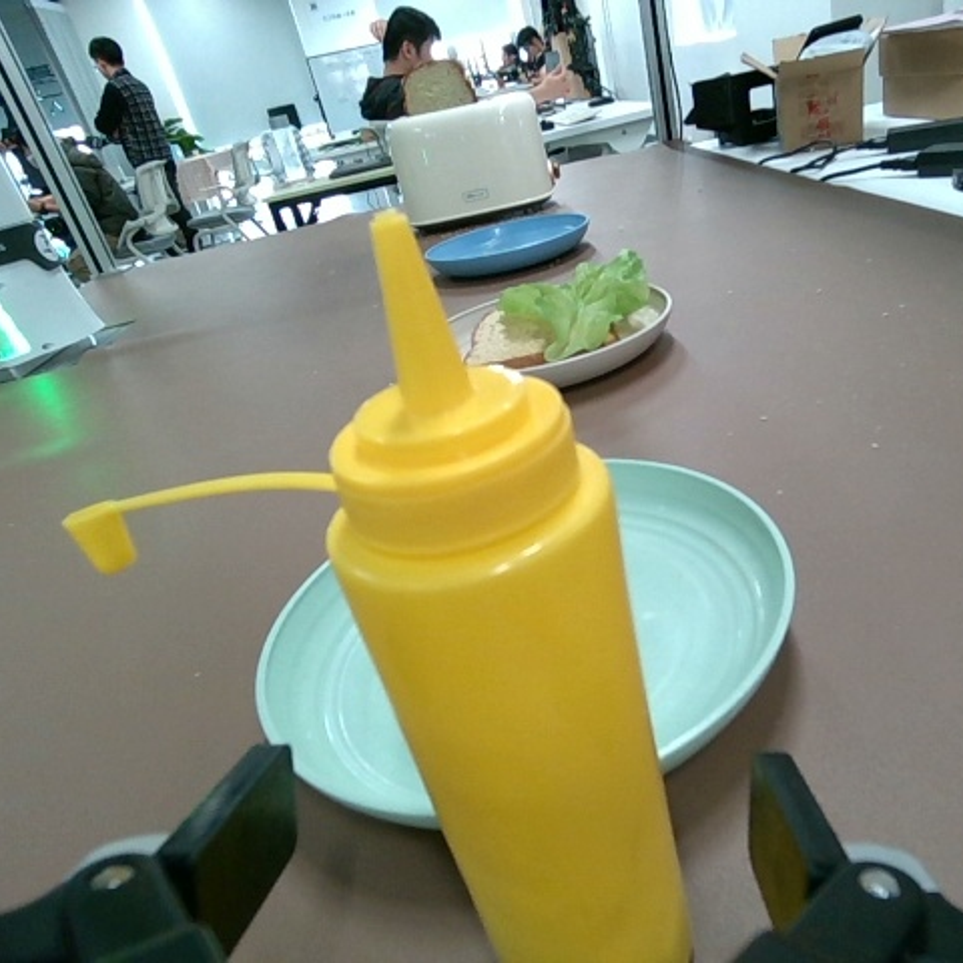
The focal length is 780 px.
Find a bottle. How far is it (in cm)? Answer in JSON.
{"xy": [476, 532], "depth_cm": 10.7}
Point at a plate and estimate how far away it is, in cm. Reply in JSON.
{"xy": [707, 556], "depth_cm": 31.5}
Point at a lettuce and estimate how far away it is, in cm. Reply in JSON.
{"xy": [572, 311], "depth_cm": 56.2}
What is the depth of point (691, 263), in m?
0.757
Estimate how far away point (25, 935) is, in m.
0.100
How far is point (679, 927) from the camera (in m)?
0.176
